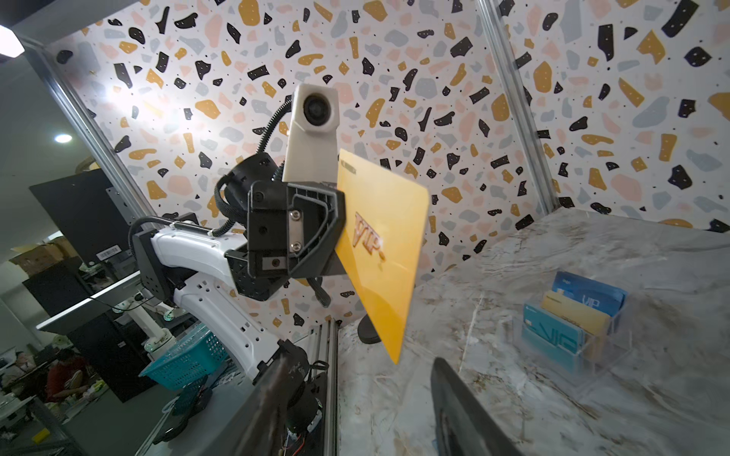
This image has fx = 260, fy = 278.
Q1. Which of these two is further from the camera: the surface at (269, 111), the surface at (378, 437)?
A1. the surface at (269, 111)

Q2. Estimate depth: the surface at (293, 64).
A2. roughly 66.9 cm

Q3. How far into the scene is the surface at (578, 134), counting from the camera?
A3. roughly 59.3 cm

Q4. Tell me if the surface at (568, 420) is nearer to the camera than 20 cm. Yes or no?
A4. no

